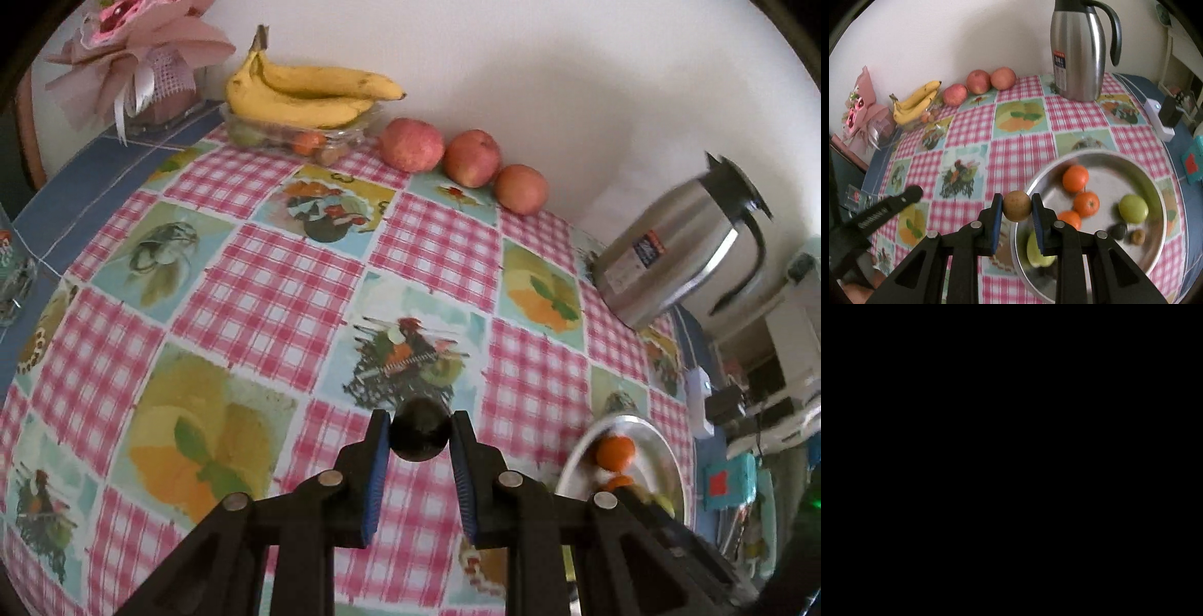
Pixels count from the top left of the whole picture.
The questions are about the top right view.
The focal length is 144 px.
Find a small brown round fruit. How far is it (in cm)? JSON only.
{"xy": [1017, 206], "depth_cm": 10.5}
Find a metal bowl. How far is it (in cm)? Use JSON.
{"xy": [1105, 154], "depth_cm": 18.7}
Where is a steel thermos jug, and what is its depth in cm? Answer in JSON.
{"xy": [1079, 51], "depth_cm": 19.7}
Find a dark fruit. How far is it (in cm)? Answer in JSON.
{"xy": [1119, 231], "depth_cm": 13.8}
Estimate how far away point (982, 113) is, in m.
0.337
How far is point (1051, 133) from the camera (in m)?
0.263
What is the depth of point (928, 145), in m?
0.335
